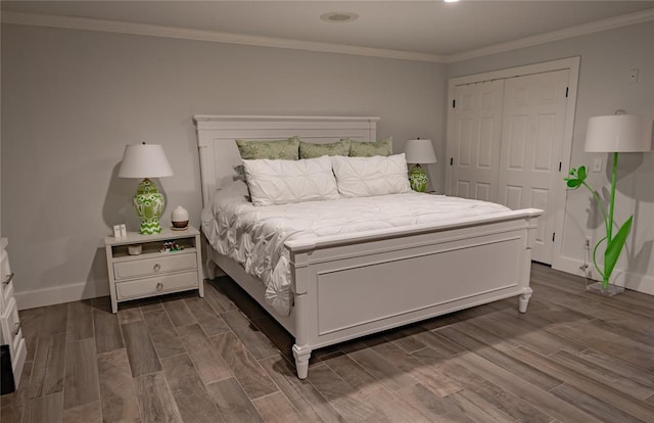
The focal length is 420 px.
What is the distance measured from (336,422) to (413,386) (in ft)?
1.58

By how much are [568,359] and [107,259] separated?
3093 mm

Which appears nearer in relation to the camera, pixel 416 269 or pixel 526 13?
pixel 416 269

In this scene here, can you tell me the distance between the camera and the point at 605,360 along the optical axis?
238 cm

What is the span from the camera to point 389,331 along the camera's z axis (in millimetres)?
2775

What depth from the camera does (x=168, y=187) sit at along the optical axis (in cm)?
367

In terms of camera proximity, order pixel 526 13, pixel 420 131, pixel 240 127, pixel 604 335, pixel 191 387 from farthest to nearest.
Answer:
pixel 420 131 → pixel 240 127 → pixel 526 13 → pixel 604 335 → pixel 191 387

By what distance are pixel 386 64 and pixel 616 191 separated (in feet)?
8.27

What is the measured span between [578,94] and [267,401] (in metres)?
3.61

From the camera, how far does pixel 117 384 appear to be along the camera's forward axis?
2215 mm

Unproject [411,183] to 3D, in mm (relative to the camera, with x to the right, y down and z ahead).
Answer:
(919, -306, 4586)

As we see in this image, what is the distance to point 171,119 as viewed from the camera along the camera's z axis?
3.60 metres

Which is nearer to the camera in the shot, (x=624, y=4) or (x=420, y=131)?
(x=624, y=4)

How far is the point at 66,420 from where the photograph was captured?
6.32ft

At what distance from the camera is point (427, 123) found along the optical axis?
5000 mm

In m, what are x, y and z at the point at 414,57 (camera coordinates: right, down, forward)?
(0.98, -1.73, 4.73)

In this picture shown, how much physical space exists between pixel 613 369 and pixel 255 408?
1.92 m

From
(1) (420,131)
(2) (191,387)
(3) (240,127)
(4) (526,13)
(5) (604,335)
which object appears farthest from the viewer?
(1) (420,131)

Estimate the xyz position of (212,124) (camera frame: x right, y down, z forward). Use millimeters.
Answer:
(-1013, -770, 3707)

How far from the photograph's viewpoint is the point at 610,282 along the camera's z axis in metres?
3.62

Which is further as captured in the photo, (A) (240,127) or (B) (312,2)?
(A) (240,127)

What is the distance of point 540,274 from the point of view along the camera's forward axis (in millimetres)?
3908

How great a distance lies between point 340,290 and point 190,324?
1.27 m
